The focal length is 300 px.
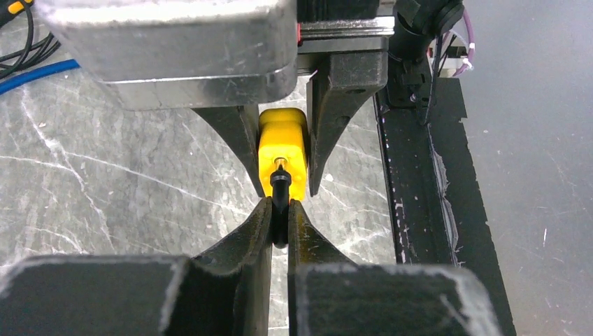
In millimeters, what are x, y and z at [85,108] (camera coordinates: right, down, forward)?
(-287, -84, 409)

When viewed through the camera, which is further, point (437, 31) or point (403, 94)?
point (403, 94)

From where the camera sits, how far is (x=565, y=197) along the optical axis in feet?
1.298

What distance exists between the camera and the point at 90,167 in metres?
0.383

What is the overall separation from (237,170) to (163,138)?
109 millimetres

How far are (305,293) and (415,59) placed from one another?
1.545ft

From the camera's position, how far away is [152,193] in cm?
37.5

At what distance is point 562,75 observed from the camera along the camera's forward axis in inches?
18.10

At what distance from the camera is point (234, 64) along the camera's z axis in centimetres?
6.3

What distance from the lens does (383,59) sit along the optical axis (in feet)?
0.357

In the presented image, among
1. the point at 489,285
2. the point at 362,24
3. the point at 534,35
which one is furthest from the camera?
the point at 534,35

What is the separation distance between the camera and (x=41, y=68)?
0.415m

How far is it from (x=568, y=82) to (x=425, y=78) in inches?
9.02

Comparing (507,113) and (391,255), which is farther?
(507,113)

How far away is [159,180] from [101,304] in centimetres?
38.2

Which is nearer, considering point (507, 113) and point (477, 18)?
point (507, 113)

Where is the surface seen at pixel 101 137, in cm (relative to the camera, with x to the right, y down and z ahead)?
(-25.7, -4.3, 39.6)

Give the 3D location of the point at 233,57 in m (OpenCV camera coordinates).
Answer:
(-0.013, -0.023, 0.061)

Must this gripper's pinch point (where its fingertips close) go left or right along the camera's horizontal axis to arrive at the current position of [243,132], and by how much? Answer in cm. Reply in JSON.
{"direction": "left", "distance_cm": 2.0}

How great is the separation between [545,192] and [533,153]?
0.055m

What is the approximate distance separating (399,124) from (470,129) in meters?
0.102

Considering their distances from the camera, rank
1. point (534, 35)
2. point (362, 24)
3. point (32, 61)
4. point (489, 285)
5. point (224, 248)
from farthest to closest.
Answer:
point (534, 35)
point (32, 61)
point (489, 285)
point (362, 24)
point (224, 248)

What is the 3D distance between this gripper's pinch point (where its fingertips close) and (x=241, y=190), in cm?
24.1

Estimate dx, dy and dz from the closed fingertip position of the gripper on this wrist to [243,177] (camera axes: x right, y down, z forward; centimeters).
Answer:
(-6.1, -0.8, 23.8)

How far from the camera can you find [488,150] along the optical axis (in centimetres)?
41.2

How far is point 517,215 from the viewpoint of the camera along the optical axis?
384 mm

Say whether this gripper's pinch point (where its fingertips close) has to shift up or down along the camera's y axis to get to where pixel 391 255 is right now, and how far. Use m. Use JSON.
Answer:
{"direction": "down", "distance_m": 0.086}
